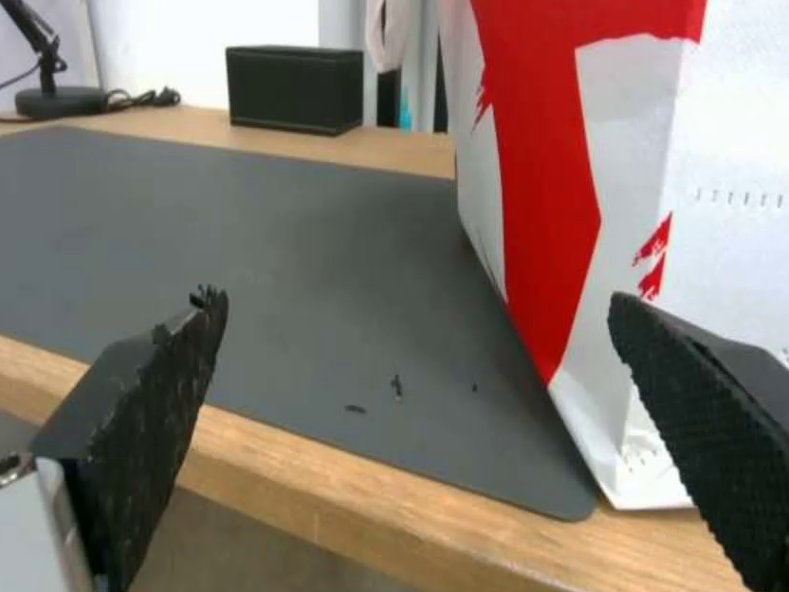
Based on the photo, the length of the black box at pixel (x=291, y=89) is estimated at 23 centimetres.
